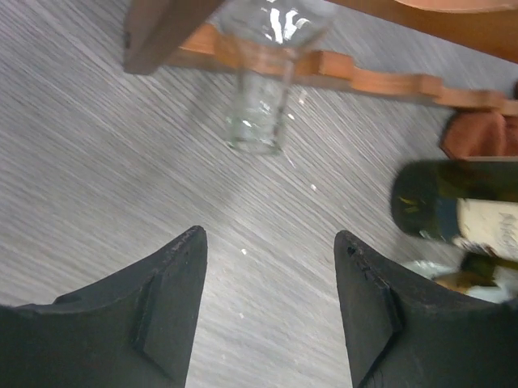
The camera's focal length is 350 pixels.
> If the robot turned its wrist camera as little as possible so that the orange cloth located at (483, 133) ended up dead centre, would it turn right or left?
right
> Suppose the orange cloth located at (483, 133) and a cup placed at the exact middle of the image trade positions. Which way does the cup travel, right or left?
right
